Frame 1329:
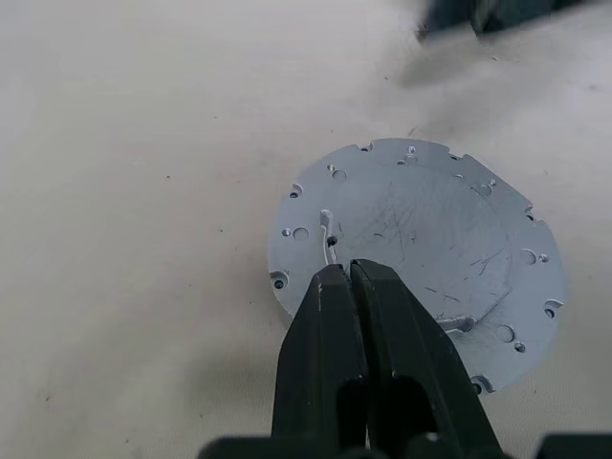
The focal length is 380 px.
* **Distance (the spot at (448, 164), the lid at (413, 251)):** 3.8 centimetres
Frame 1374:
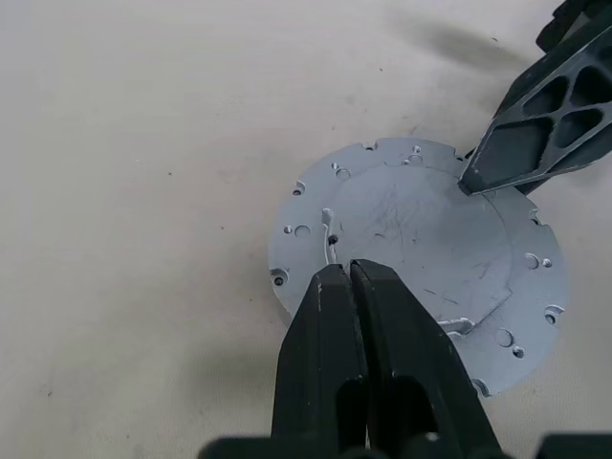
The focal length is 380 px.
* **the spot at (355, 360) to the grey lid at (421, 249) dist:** 6.6 centimetres
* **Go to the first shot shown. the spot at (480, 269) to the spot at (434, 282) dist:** 1.5 centimetres
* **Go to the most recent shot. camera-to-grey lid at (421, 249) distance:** 11.8 centimetres
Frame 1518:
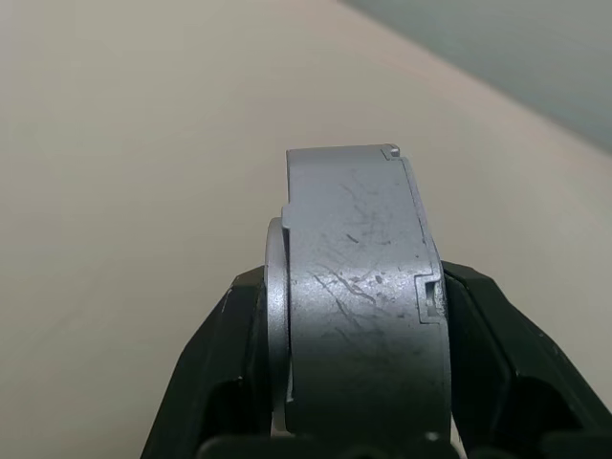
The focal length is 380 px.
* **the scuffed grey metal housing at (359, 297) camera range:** 7.2 centimetres
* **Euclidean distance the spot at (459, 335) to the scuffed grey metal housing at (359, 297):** 2.2 centimetres
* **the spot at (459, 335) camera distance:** 7.4 centimetres
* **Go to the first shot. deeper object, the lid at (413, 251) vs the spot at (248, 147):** the spot at (248, 147)
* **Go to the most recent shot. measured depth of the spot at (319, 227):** 8.2 centimetres
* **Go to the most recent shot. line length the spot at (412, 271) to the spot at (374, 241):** 1.0 centimetres
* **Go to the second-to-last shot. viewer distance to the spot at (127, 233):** 14.5 centimetres
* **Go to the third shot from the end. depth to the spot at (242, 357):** 12.5 centimetres
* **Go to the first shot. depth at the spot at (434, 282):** 11.2 centimetres
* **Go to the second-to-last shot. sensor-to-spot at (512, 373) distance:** 9.9 centimetres
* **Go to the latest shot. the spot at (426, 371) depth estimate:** 6.8 centimetres
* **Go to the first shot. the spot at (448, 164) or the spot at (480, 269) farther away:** the spot at (448, 164)
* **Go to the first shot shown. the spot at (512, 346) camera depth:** 10.1 centimetres
